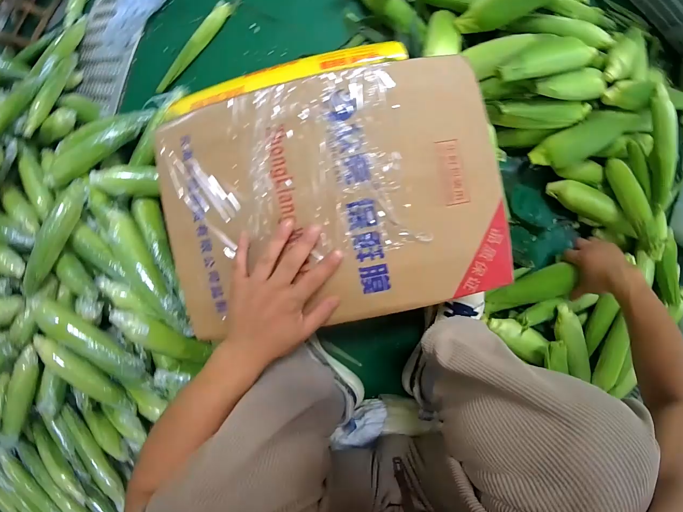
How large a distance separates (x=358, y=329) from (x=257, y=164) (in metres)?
0.376

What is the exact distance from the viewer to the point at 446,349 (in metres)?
0.364

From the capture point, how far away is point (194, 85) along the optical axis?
54.6 cm

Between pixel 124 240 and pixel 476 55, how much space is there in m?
0.653

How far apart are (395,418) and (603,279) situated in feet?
1.400

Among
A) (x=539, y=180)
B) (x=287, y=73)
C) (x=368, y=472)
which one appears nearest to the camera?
(x=368, y=472)

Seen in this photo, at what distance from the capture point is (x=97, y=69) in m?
0.533

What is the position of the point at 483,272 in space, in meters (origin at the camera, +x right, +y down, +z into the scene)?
(0.175, 0.021, 0.382)

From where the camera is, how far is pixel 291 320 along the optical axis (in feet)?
1.203

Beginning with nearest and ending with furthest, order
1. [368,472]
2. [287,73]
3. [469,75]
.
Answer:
[469,75] → [368,472] → [287,73]

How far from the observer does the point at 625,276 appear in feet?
1.192

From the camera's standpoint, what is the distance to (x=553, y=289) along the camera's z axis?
0.540 meters

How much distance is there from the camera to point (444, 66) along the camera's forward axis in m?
0.345

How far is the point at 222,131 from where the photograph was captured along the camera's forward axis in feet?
1.212

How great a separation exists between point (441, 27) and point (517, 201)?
343 mm

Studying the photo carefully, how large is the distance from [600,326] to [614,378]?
0.114 metres

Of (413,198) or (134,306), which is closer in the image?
(413,198)

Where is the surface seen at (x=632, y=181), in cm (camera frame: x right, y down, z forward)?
(50.1, -12.3, 39.3)

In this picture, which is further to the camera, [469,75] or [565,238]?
[565,238]

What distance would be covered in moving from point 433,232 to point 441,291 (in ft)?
0.237

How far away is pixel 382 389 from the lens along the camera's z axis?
2.337 feet

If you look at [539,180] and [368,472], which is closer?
[368,472]

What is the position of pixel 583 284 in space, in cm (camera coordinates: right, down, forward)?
(41.8, 5.4, 45.9)
